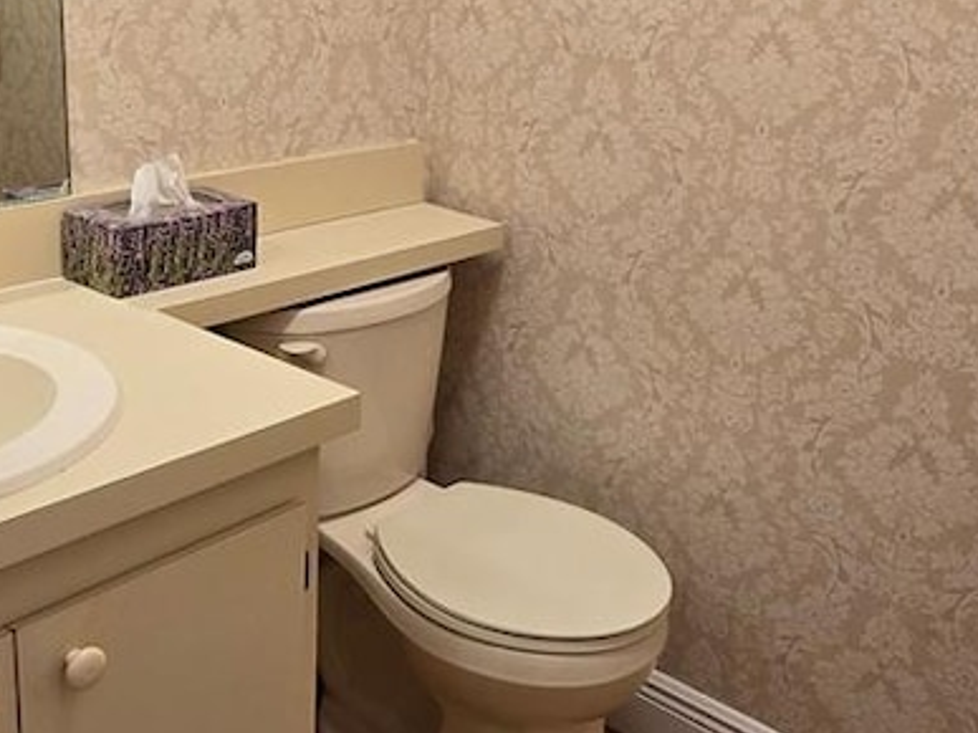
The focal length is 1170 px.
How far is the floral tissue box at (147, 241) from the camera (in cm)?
147.4
